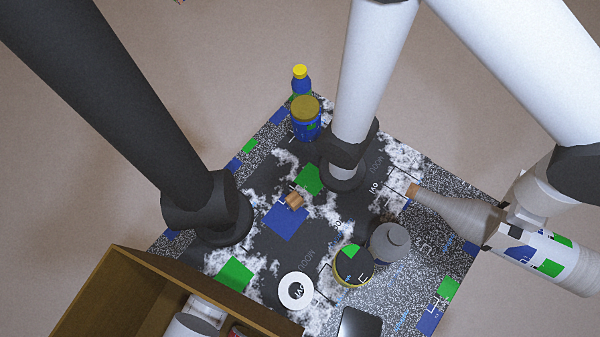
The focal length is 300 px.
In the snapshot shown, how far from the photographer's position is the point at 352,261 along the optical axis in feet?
1.618

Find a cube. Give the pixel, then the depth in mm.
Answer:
(294, 200), 644 mm

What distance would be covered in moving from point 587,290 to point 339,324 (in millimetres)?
394

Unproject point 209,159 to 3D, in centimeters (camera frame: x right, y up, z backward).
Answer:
(-52.5, 5.2, -173.1)

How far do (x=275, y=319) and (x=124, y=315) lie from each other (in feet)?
0.893

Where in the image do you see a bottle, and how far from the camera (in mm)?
[534,257], 469 mm

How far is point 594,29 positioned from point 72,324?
2.852m

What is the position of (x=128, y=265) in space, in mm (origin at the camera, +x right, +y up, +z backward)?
(-279, -157, -485)

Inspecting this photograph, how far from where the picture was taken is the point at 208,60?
202.9 cm

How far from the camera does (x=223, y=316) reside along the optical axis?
0.542 m

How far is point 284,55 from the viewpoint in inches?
78.67

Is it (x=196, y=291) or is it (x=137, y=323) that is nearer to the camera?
(x=196, y=291)

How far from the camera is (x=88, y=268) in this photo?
1.534 metres

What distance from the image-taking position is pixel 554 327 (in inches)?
50.64

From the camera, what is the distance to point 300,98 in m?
0.655

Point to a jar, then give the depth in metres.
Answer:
(306,118), 0.634 metres

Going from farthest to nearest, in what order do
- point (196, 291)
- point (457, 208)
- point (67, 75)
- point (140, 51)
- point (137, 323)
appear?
point (140, 51) → point (137, 323) → point (457, 208) → point (196, 291) → point (67, 75)

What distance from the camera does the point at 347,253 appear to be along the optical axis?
49.9 cm

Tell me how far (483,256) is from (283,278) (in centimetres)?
124.0

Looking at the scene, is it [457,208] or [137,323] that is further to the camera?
[137,323]
